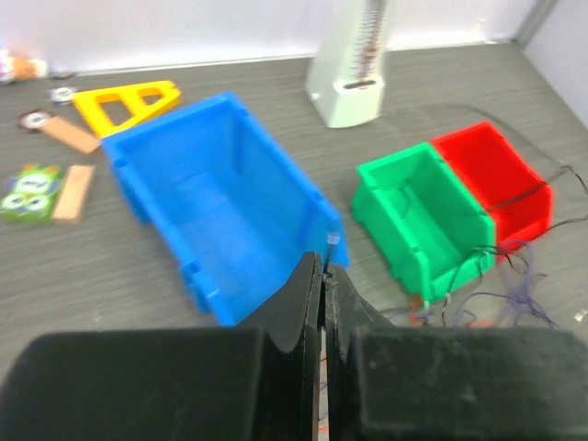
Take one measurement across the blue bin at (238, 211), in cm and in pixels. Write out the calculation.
Physical size ~ 15.1 cm
Edge pixels: (167, 242), (290, 158)
Size in pixels = sqrt((290 - 167)**2 + (242 - 158)**2) = 149 px
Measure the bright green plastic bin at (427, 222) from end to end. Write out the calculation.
Physical size ~ 18.3 cm
Edge pixels: (383, 157), (464, 282)
Size in pixels = sqrt((464 - 383)**2 + (282 - 157)**2) = 149 px
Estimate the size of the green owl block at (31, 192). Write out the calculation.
Physical size ~ 5.4 cm
Edge pixels: (7, 187), (55, 198)
Size in pixels = sqrt((55 - 7)**2 + (198 - 187)**2) = 49 px
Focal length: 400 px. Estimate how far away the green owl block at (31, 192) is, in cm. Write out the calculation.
Depth = focal length * physical size / size in pixels = 400 * 5.4 / 49 = 44.1 cm
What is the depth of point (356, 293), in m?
0.10
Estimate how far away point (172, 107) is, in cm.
57.4
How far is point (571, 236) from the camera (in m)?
0.61
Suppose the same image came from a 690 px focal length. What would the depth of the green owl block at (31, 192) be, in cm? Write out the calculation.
Depth = focal length * physical size / size in pixels = 690 * 5.4 / 49 = 76.0 cm
